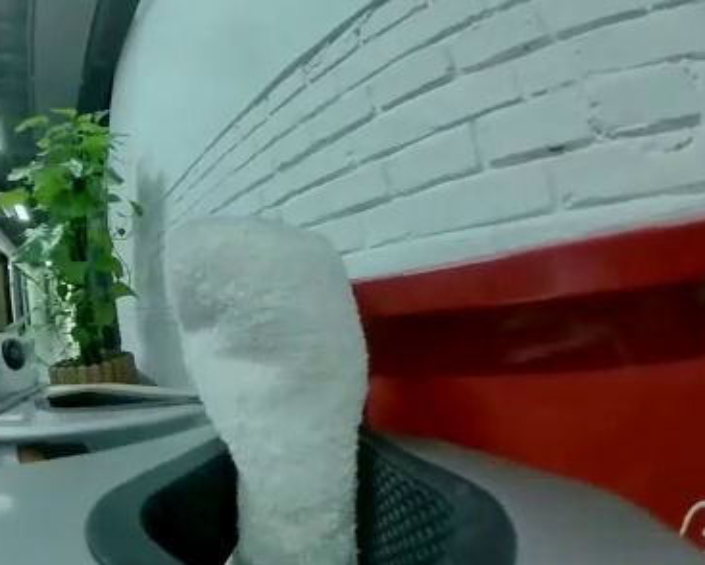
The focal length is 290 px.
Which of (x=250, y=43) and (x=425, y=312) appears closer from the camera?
(x=425, y=312)

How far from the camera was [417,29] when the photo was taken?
0.328 metres

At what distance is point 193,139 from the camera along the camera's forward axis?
77.6 cm

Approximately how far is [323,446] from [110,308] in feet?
4.744

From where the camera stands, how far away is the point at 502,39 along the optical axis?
271 mm

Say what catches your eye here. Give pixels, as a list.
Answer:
- red fire extinguisher box (657, 360)

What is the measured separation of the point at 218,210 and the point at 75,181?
2.787 feet

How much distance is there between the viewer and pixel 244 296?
2.76 inches

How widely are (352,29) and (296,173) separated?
26.6 centimetres

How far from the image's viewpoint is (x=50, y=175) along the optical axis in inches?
26.20

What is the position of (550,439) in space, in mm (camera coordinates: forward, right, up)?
(97, 79, -60)

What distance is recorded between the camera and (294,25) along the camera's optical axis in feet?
1.506

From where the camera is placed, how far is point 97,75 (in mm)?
1937

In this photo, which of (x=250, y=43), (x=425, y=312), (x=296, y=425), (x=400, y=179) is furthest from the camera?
(x=250, y=43)

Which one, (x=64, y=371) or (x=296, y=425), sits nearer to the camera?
(x=296, y=425)

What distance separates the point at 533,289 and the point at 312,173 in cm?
45.4

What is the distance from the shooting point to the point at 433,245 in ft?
1.199

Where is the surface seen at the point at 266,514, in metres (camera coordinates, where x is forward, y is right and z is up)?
(0.067, -0.022, -0.066)
